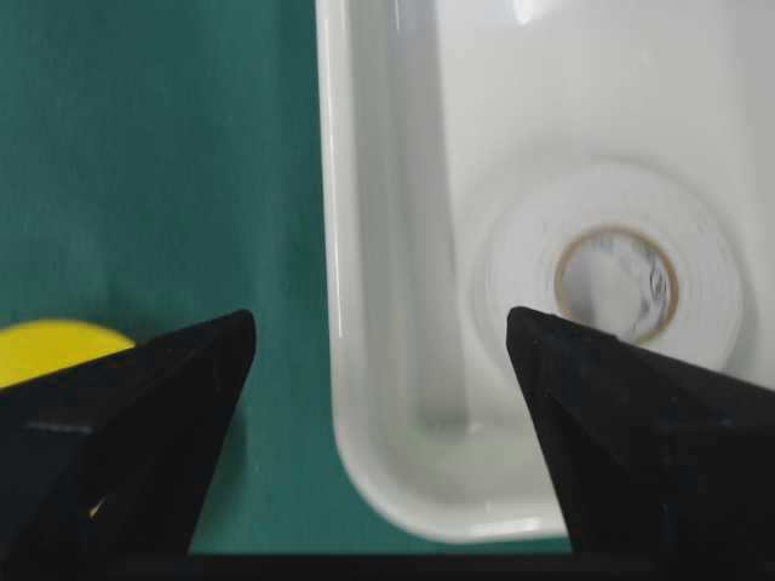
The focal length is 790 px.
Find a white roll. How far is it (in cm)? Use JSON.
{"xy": [612, 247], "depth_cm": 24.3}
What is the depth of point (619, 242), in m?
0.237
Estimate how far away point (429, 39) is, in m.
0.256
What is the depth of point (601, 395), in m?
0.106
